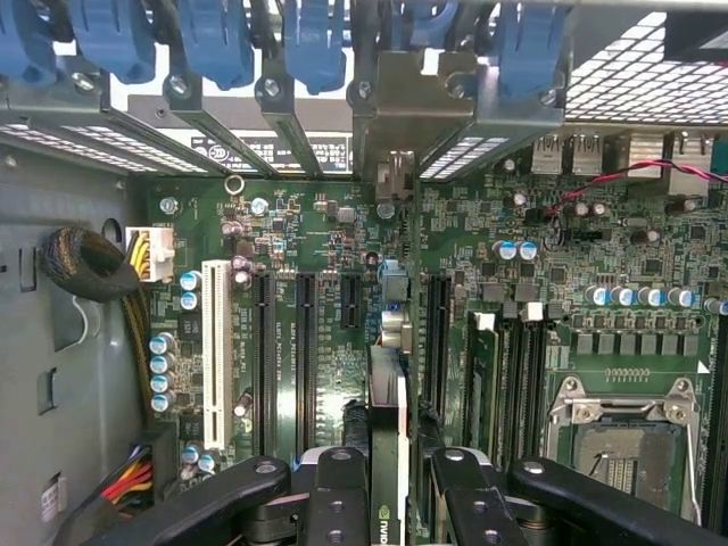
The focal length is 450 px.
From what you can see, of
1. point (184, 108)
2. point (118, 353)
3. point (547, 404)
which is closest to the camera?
point (184, 108)

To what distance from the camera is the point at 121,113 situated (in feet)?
0.341

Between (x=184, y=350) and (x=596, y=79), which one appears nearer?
(x=596, y=79)

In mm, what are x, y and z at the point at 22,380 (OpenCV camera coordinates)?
(-109, 33, 142)

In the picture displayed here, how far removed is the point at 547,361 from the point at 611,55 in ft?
0.476

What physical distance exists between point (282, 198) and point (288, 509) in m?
0.144

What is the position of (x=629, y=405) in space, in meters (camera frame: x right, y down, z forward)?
(0.130, 0.062, 0.217)

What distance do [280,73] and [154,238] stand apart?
11.9 cm

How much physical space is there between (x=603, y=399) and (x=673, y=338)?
0.044 meters

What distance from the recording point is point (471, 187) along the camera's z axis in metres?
0.208

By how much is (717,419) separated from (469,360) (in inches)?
5.09

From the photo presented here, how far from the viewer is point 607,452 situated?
8.63 inches

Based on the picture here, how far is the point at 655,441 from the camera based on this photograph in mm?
220

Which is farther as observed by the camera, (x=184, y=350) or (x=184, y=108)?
(x=184, y=350)

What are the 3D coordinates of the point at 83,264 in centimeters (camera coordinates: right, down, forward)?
(-9.4, -0.5, 14.9)

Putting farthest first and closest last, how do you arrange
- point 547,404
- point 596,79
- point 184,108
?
point 547,404
point 596,79
point 184,108

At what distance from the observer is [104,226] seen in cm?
18.7

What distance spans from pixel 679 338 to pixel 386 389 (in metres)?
0.164

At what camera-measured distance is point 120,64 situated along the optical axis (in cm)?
8.7

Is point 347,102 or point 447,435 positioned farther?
point 447,435

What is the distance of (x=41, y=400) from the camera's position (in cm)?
15.1

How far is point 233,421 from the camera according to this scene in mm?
214

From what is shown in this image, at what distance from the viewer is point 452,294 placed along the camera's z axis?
0.697ft
